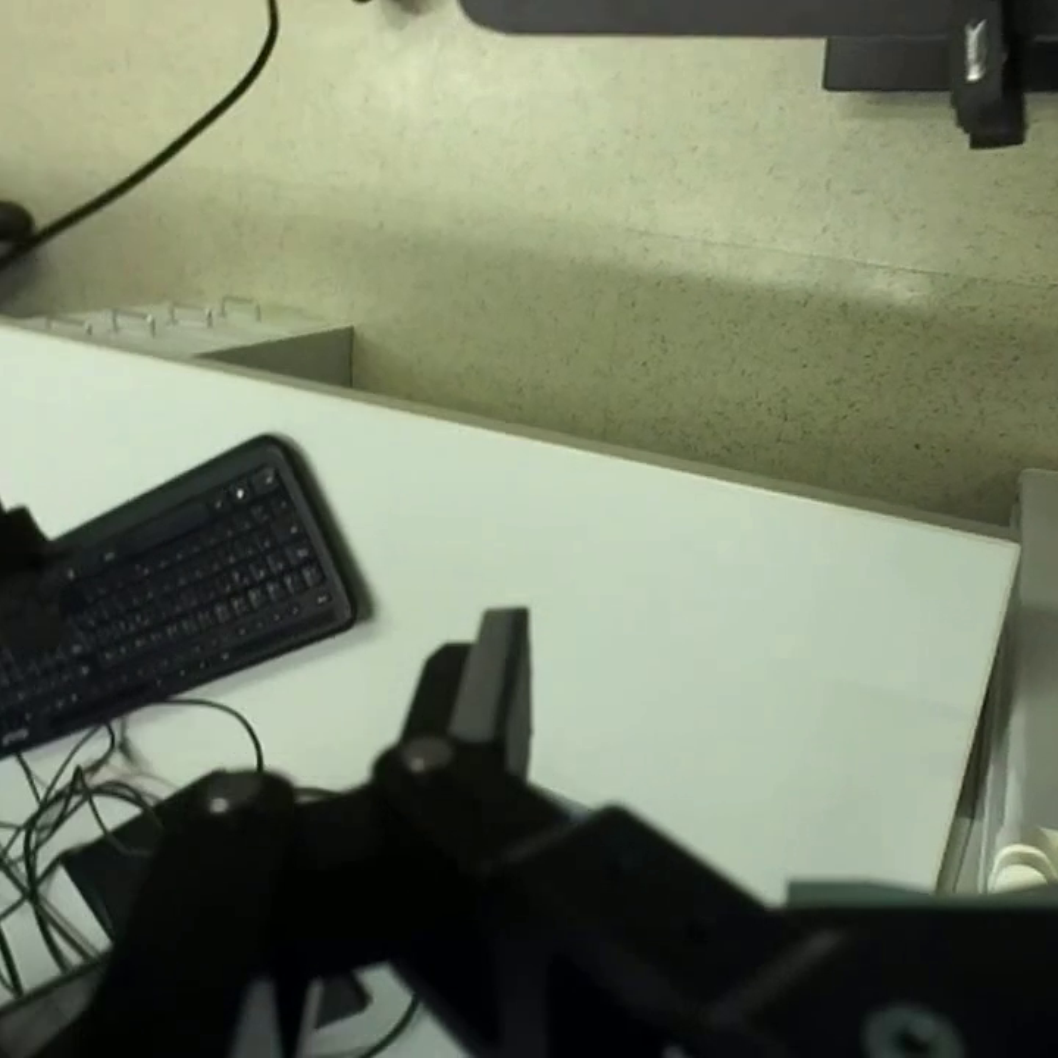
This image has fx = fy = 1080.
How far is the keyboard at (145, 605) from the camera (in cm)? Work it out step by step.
Actual size ≈ 16.4 cm
Edges: (103, 514), (185, 692)
Apparent size = √((185 − 103)² + (692 − 514)²) = 196 px
Distance from the camera = focal length × actual size / apparent size = 1080 × 16.4 / 196 = 90.4 cm
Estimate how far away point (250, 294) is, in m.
1.798
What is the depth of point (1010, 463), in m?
1.389
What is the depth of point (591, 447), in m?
0.747
